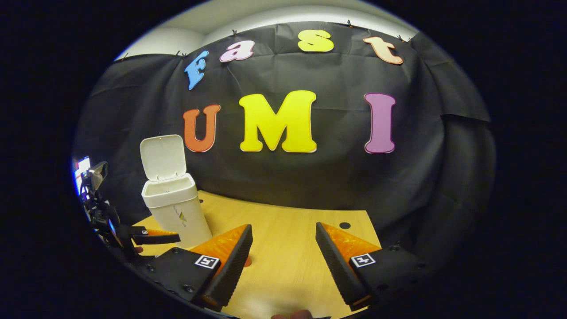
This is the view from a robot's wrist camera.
Guess how far the point at (354, 134) is from the lens.

about 52.2 centimeters

Let me know the depth of the point at (311, 97).

about 53.4 centimeters

How much greater is the camera distance to the point at (335, 128) than to the point at (166, 202)?

about 25.1 centimeters

Looking at this photo, what's the depth of the point at (274, 126)?

about 60.0 centimeters

Quick one: depth of the point at (357, 168)?

about 56.2 centimeters

What's the camera's distance to the point at (376, 199)?

about 58.2 centimeters

Please estimate how far the point at (357, 168) lies from the point at (354, 134).

about 16.9 centimeters

Compute the norm of the vector from the point at (335, 128) to the point at (166, 202).

about 67.5 centimeters

